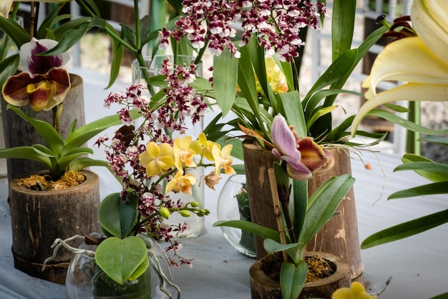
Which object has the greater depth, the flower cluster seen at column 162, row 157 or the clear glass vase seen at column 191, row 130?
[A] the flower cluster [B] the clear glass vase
[B] the clear glass vase

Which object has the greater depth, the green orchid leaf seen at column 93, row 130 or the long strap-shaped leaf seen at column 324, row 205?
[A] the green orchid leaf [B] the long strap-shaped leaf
[A] the green orchid leaf

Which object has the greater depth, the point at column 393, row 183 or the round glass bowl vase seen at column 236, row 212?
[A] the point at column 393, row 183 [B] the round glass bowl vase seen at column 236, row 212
[A] the point at column 393, row 183

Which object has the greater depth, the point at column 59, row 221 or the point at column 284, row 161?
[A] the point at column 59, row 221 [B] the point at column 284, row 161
[A] the point at column 59, row 221

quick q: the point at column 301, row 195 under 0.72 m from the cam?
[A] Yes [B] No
[B] No

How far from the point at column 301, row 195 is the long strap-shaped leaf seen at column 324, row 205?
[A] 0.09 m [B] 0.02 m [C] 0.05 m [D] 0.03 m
[D] 0.03 m

